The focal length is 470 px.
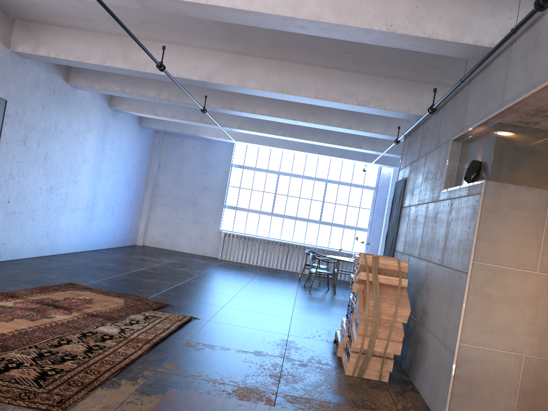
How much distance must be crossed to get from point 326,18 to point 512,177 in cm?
228

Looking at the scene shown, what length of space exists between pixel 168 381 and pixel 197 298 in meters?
3.87

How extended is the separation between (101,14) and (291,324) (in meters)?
5.25

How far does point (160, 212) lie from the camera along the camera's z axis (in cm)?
1490

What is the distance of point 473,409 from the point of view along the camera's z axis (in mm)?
3999

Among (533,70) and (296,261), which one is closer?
(533,70)

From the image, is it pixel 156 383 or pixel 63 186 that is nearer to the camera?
pixel 156 383

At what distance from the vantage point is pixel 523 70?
11.8ft

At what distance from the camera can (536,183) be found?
4207 mm

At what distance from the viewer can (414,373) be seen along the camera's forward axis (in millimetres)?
5195

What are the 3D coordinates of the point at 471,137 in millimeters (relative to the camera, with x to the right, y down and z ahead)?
(1846, -820, 4943)

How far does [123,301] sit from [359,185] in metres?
9.54

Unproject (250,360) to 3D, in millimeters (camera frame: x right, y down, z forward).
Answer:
(-457, 1530, 4997)

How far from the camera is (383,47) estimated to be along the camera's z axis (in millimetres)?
6205

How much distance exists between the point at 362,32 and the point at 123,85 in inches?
246

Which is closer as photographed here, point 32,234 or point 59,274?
point 59,274

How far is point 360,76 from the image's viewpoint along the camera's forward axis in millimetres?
7376

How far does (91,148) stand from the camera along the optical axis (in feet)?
35.4

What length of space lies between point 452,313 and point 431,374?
732 mm

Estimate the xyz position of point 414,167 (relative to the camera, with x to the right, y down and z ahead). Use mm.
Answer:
(1802, -729, 7102)

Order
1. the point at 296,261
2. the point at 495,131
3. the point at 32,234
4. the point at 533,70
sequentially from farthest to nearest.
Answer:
the point at 296,261 > the point at 32,234 > the point at 495,131 > the point at 533,70

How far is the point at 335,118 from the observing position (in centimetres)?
921

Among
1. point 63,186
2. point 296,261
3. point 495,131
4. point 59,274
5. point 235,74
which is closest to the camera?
point 495,131
